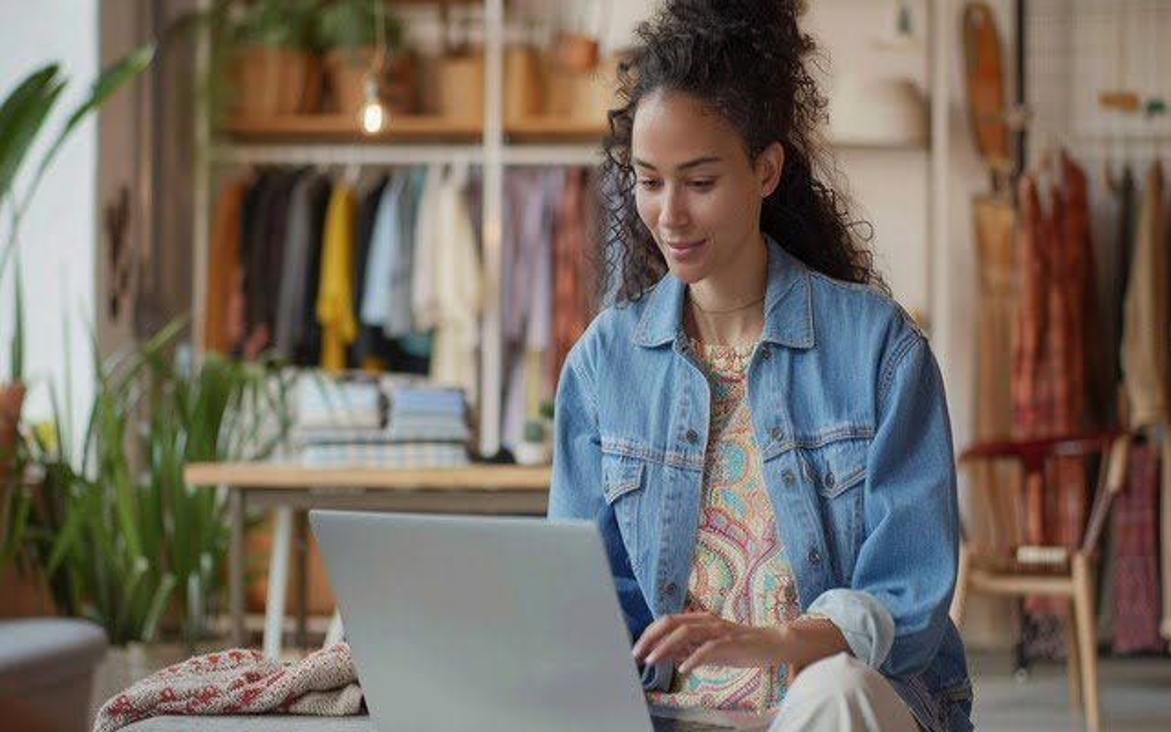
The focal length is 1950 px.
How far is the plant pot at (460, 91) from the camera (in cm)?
721.5
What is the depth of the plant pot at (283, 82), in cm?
724.6
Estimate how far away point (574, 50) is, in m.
7.168
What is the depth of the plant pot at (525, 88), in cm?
717.2
